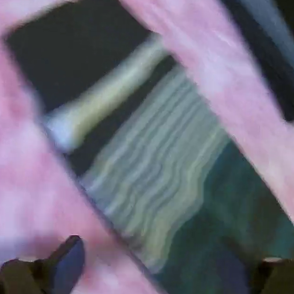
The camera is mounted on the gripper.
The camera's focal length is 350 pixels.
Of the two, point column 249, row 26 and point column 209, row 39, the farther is point column 249, row 26.
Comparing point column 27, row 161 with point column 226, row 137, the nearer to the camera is point column 27, row 161.
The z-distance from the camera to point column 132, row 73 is 8.1 inches.
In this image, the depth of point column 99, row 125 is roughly 7.3 inches.
